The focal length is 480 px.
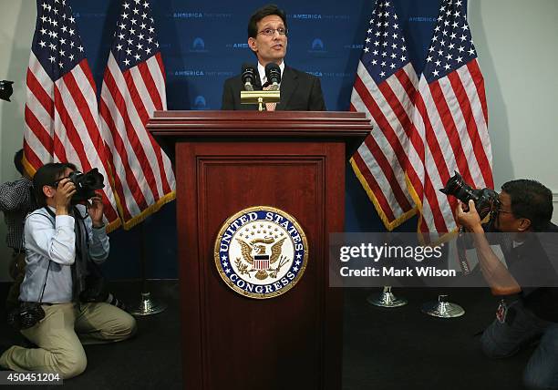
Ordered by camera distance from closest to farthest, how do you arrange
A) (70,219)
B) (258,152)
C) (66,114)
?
(258,152)
(70,219)
(66,114)

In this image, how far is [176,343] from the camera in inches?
103

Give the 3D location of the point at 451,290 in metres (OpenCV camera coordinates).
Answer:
(1.30, 0.71, 3.58)

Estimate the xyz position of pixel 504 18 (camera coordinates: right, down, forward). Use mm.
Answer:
(1691, -1322, 3576)

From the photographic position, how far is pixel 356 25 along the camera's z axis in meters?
3.53

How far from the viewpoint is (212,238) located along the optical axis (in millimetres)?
1231

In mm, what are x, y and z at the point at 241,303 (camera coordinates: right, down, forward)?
(-101, 290, 1270)

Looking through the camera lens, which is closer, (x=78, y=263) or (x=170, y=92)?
(x=78, y=263)

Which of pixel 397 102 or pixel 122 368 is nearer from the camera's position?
pixel 122 368

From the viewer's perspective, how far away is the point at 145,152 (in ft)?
10.6

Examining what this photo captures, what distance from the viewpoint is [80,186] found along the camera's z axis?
2.13m

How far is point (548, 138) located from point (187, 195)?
3406 mm

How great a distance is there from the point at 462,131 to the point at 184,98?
6.47 feet

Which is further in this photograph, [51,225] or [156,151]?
[156,151]

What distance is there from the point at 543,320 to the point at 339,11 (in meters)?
2.46

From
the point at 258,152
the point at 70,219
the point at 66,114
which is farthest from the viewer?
the point at 66,114

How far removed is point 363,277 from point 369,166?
900 mm

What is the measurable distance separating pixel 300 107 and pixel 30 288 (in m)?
1.59

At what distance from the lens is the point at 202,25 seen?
11.4ft

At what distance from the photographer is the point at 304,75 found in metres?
2.31

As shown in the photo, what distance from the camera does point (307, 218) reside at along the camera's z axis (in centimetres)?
124

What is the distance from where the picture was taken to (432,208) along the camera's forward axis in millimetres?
3158

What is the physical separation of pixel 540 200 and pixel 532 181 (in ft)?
0.36
